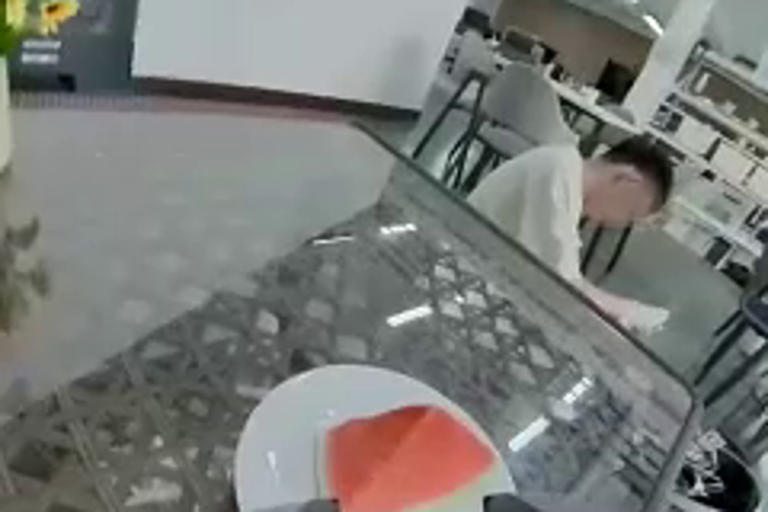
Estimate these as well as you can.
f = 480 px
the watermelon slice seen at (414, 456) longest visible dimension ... 7.1 cm
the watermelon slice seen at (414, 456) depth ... 20.5 cm
